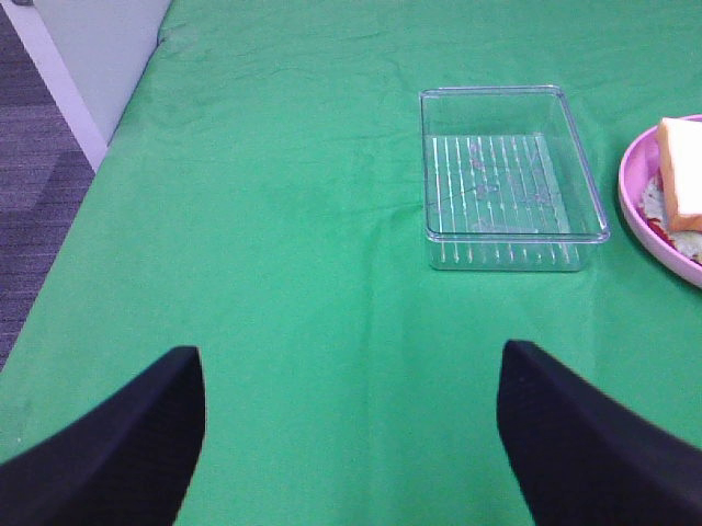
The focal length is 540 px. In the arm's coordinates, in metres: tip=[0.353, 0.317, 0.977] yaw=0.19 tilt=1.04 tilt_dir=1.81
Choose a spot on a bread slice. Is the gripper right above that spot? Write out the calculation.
Bread slice: pixel (678, 136)
Going straight down, the gripper lands: below the image
Error right in the image ≈ 0.264 m
Error up in the image ≈ 0.299 m
Image right, in the arm's axes = (cos(yaw), sin(yaw)) = (cos(0.19), sin(0.19)) = (0.982, 0.189)
Image up, in the arm's axes = (-sin(yaw), cos(yaw)) = (-0.189, 0.982)
Move = error right * image right + error up * image up = 0.264 * (0.982, 0.189) + 0.299 * (-0.189, 0.982) = (0.203, 0.344) m
Goal = tip + move = (0.353, 0.317) + (0.203, 0.344) = (0.556, 0.661) m
Distance to move = sqrt(0.203^2 + 0.344^2) = 0.399 m
Lined up (within 0.02 m)? 0.399 >= 0.02, so no
